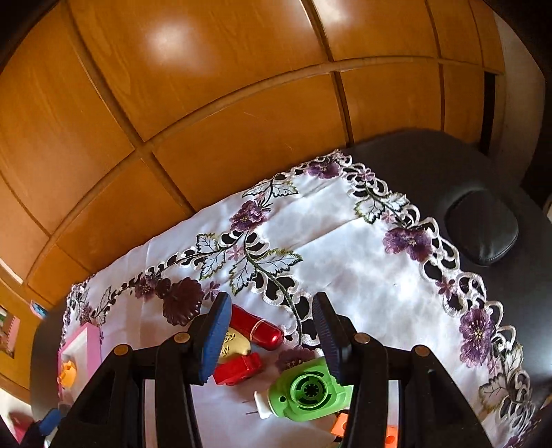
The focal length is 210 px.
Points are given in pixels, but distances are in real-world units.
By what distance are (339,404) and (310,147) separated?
429mm

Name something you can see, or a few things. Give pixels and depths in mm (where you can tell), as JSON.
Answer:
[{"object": "red cylinder", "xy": [257, 327], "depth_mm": 190}, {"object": "red block", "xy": [238, 370], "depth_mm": 160}, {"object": "white embroidered tablecloth", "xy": [345, 262], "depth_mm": 224}, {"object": "green plastic toy", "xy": [307, 393], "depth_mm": 127}, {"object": "orange toy", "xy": [67, 374]}, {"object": "dark table", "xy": [431, 162], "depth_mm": 271}]

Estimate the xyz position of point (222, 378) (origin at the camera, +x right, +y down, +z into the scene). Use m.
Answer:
(-0.045, 0.125, 0.159)

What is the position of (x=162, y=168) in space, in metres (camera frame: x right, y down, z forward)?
(-0.208, -0.138, 0.350)

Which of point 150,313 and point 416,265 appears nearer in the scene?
point 416,265

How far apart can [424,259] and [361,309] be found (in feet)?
0.306

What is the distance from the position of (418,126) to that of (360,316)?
54.4 cm

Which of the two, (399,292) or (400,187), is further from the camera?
(400,187)

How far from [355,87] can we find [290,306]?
1.400ft

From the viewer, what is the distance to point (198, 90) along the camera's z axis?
27.5 centimetres

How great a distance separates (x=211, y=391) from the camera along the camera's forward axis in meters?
0.177

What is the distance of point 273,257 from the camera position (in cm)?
26.3

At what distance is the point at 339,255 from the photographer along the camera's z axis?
0.757ft

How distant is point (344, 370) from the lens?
6.5 cm

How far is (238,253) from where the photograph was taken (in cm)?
28.6

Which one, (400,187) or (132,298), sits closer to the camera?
(400,187)

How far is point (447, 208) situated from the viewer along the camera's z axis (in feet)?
0.695

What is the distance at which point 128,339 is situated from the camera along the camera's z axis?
24.7cm
